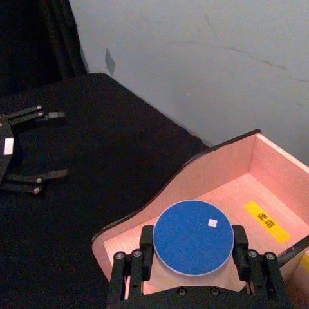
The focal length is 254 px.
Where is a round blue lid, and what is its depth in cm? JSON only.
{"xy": [193, 237], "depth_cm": 14.6}
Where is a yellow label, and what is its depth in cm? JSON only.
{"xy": [266, 221], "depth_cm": 24.0}
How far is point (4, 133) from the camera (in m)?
0.268
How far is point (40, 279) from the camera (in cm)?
28.7
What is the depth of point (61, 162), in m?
0.444
